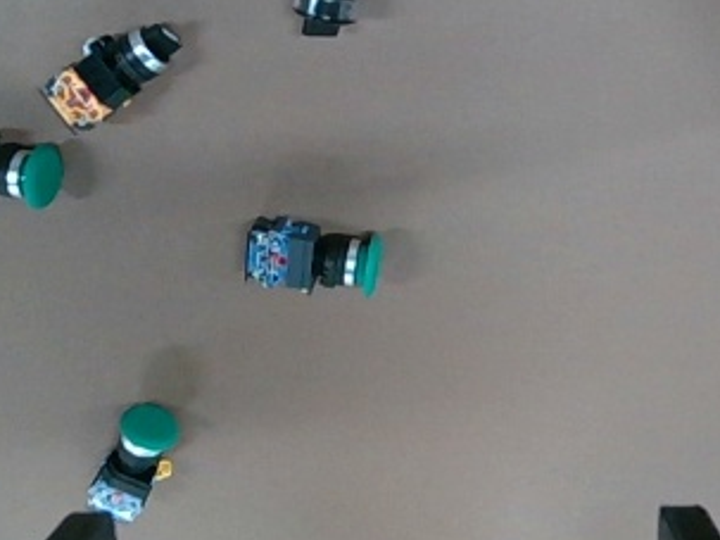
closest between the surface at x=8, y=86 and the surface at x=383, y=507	the surface at x=8, y=86
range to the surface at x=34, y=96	0.554 metres
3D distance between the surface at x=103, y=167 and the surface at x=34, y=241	0.069 metres
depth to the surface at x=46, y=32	0.537 metres
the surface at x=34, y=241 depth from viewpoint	0.594 metres
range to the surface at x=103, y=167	0.569 metres
